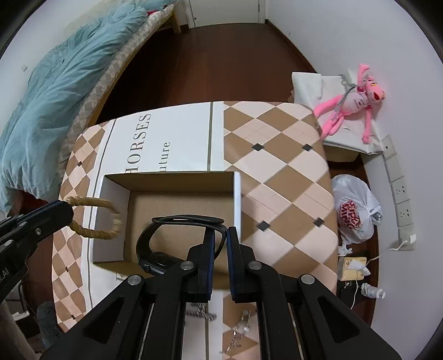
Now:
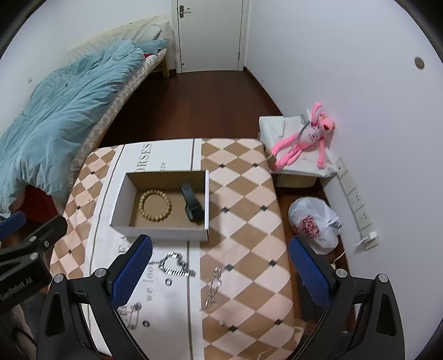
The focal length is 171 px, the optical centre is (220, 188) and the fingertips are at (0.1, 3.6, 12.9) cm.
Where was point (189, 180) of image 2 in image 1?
[208, 181]
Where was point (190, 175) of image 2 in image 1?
[209, 177]
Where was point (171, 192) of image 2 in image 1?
[182, 194]
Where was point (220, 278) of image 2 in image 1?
[248, 323]
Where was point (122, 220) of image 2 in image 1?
[110, 253]
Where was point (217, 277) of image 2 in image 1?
[245, 322]
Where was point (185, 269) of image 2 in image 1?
[203, 312]
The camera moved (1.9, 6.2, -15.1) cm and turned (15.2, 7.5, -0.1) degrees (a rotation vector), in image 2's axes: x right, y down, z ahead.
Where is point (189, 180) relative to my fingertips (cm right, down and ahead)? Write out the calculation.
Same point in image 1: (208, 181)
Lens distortion: small
Without the rotation = (208, 181) rotated by (-15.2, -7.5, 0.1) degrees = (184, 227)
Disparity in y = 227 - 180 = 47 px
Pixels from centre = 227 - 188 = 39 px
Depth = (focal length * move down - pixels from centre * move ahead) / disparity = (171 * 6.2 - 39 * (-15.1)) / 47 = (1060.2 - (-588.9)) / 47 = 1649.1 / 47 = 35.1 cm
Right of the camera = (x - centre x) * depth / focal length = (189 - 220) * 35.1 / 171 = -6.4 cm
Down from the camera = (y - centre y) * depth / focal length = (180 - 188) * 35.1 / 171 = -1.6 cm
From the fingertips = (right, down, depth) - fingertips = (-6.4, -1.6, 35.1) - (0.1, 3.6, 12.9) = (-6.5, -5.2, 22.2) cm
Between the fingers? no
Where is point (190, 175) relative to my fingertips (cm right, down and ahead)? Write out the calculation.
Same point in image 1: (209, 177)
Lens distortion: small
Without the rotation = (209, 177) rotated by (-15.2, -7.5, 0.1) degrees = (186, 223)
Disparity in y = 223 - 175 = 48 px
Pixels from centre = 223 - 188 = 35 px
Depth = (focal length * move down - pixels from centre * move ahead) / disparity = (171 * 6.2 - 35 * (-15.1)) / 48 = (1060.2 - (-528.5)) / 48 = 1588.7 / 48 = 33.1 cm
Right of the camera = (x - centre x) * depth / focal length = (190 - 220) * 33.1 / 171 = -5.8 cm
Down from the camera = (y - centre y) * depth / focal length = (175 - 188) * 33.1 / 171 = -2.5 cm
From the fingertips = (right, down, depth) - fingertips = (-5.8, -2.5, 33.1) - (0.1, 3.6, 12.9) = (-5.9, -6.1, 20.2) cm
Between the fingers? no
